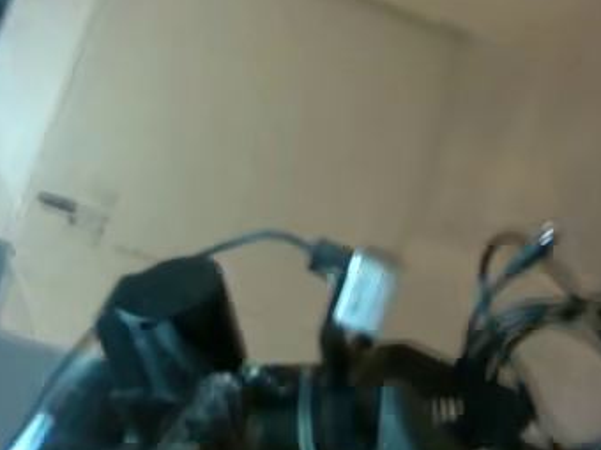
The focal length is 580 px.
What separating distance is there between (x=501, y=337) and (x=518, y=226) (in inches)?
12.97

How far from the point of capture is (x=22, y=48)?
104.1 cm

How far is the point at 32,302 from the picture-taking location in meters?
1.06

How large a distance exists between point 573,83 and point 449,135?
0.35 m

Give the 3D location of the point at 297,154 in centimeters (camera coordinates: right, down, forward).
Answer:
(-0.3, -13.3, 107.1)

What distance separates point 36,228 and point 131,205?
6.91 inches

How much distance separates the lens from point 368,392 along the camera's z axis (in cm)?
29.8

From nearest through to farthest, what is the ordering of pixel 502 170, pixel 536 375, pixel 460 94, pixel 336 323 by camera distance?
pixel 336 323, pixel 536 375, pixel 502 170, pixel 460 94

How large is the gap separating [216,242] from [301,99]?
0.31 meters

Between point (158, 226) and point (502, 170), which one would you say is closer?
point (502, 170)

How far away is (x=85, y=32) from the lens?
3.416 ft

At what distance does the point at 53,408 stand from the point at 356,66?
86.1 cm

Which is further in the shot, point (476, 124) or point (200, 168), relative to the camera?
point (200, 168)

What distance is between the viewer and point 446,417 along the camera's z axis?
305 millimetres

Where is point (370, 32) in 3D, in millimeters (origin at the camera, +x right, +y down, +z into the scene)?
(134, -367, 1068)

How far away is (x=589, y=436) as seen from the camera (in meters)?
0.43

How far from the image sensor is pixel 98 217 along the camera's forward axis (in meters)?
1.06

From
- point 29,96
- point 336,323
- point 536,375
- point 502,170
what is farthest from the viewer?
point 29,96

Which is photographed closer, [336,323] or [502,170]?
[336,323]

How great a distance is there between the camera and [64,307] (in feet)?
3.50

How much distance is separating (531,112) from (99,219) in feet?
2.50

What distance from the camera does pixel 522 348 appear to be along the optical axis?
550 mm

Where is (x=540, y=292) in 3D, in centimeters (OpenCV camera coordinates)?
(22.9, 6.4, 54.1)
